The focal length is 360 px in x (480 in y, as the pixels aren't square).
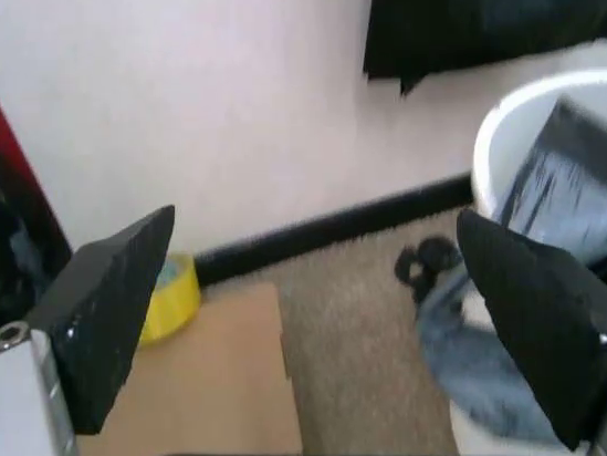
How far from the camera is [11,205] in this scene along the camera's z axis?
503mm

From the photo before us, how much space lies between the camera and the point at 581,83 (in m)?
0.339

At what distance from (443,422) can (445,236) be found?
0.819 feet

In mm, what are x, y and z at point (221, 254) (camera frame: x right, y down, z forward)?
(-132, 31, 576)

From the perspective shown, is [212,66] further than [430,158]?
No

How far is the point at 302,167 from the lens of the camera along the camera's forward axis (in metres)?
0.540

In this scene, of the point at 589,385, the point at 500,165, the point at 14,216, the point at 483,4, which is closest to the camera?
the point at 589,385

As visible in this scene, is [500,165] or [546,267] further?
[500,165]

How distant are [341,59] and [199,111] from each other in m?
0.192

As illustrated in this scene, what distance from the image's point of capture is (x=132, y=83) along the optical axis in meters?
0.418

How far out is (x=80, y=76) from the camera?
0.399 meters

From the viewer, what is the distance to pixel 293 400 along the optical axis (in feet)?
1.292

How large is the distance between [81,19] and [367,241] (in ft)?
1.494

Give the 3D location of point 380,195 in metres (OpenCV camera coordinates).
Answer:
(0.130, -0.041, 0.611)

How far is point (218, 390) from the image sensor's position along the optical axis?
40.3 centimetres

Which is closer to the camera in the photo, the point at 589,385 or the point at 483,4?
the point at 589,385

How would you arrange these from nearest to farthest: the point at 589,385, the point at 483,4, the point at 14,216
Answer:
the point at 589,385
the point at 483,4
the point at 14,216

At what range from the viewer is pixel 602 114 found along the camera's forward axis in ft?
1.140

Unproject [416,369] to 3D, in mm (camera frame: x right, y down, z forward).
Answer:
(142, 133, 463)

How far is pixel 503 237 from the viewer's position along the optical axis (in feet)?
0.343

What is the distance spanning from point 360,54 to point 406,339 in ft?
0.952

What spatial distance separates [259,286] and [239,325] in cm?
5.2

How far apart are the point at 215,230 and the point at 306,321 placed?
0.176 meters
